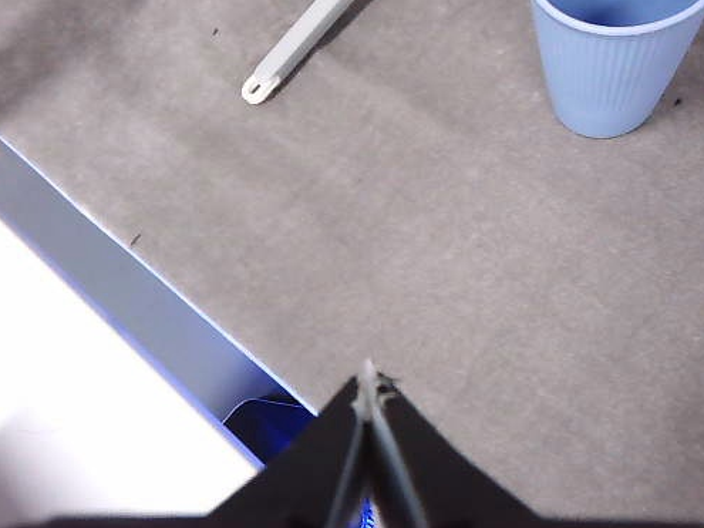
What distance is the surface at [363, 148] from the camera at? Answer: 0.390 meters.
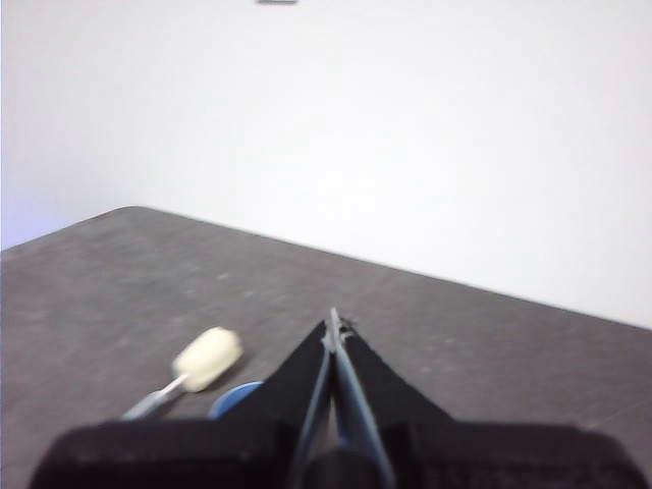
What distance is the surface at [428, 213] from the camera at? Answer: 0.823 meters.
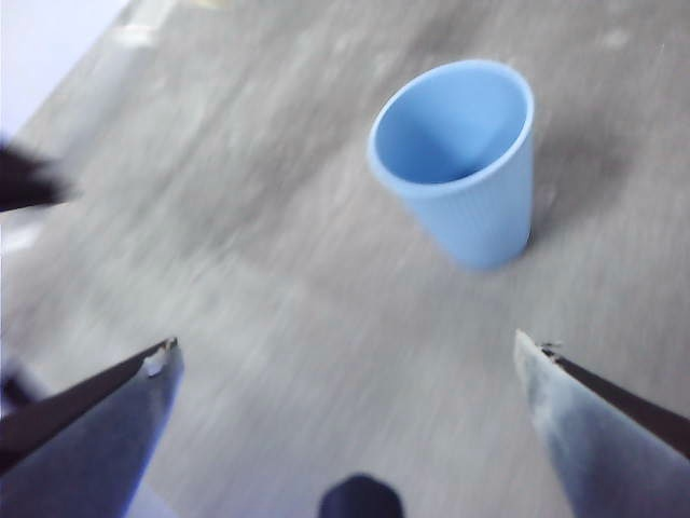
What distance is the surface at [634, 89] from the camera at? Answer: 0.335 meters.
